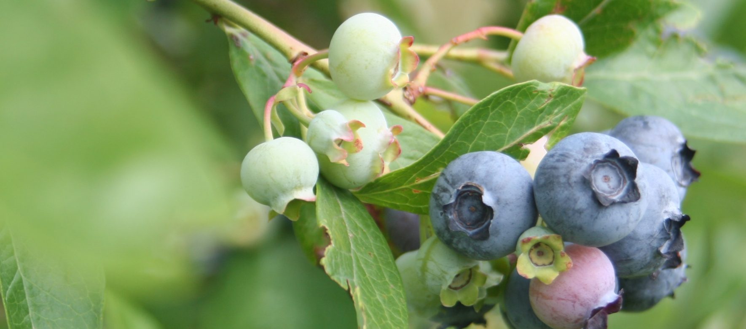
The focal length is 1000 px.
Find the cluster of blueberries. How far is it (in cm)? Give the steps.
Position in the image: (576, 233)
Edges: (399, 266), (697, 177)
Size in the image = sqrt((697 - 399)**2 + (266 - 177)**2) = 311 px
Real size ~ 3.9 cm
Depth = focal length * real size / size in the image = 1000 * 3.9 / 311 = 12.5 cm
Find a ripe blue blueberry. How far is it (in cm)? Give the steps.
Position in the image: (590, 190)
Edges: (562, 140), (617, 240)
Size in the image = sqrt((617 - 562)**2 + (240 - 140)**2) = 114 px
Real size ~ 1.4 cm
Depth = focal length * real size / size in the image = 1000 * 1.4 / 114 = 12.3 cm
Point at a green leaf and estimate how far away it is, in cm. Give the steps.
Position in the image: (481, 134)
Edges: (365, 201), (584, 90)
Size in the image = sqrt((584 - 365)**2 + (201 - 90)**2) = 246 px
Real size ~ 3.3 cm
Depth = focal length * real size / size in the image = 1000 * 3.3 / 246 = 13.4 cm
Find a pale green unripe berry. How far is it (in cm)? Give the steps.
Position in the image: (370, 150)
Edges: (348, 188), (377, 106)
Size in the image = sqrt((377 - 348)**2 + (188 - 106)**2) = 87 px
Real size ~ 1.1 cm
Depth = focal length * real size / size in the image = 1000 * 1.1 / 87 = 12.6 cm
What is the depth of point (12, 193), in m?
0.069
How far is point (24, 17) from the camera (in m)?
0.074
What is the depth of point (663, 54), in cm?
18.2
